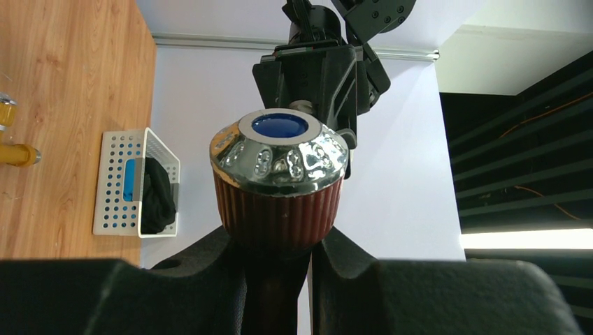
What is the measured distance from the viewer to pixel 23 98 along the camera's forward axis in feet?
1.210

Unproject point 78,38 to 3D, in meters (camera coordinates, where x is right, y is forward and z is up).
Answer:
(-0.353, 0.487, 0.209)

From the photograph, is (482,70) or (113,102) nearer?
(113,102)

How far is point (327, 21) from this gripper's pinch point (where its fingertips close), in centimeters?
22.4

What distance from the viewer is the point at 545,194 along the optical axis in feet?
6.132

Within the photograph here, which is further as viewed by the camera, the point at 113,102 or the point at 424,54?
the point at 424,54

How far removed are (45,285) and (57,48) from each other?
1.791 feet

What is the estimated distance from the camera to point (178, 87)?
0.905 meters

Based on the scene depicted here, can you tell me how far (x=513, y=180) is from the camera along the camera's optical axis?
2.046 m

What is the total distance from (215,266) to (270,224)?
0.68 inches

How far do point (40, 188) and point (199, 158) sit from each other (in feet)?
1.566

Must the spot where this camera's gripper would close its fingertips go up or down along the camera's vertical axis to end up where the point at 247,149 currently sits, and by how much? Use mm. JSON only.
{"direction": "up", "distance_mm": 24}

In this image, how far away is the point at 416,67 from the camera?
1048 millimetres

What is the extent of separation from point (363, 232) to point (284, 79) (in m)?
0.740

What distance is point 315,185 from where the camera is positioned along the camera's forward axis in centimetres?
7.6

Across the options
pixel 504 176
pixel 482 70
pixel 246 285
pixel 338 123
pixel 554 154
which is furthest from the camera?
pixel 504 176

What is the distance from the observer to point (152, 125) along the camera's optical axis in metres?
0.865

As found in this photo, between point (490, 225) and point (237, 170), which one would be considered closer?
point (237, 170)

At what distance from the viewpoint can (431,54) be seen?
1.049 metres

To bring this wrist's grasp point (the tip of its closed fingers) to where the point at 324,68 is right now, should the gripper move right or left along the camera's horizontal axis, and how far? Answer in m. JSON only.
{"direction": "right", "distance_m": 0.027}

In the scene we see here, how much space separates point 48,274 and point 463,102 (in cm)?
280.8

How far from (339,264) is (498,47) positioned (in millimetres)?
1817

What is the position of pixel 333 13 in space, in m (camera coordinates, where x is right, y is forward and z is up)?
(0.041, 0.307, 0.157)

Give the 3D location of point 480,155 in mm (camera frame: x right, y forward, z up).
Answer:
(1463, 2341, 77)

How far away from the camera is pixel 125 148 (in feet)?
1.833

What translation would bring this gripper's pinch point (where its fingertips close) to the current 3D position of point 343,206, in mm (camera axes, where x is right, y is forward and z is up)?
(155, 747, -101)

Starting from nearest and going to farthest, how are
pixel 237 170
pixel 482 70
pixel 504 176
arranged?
pixel 237 170
pixel 482 70
pixel 504 176
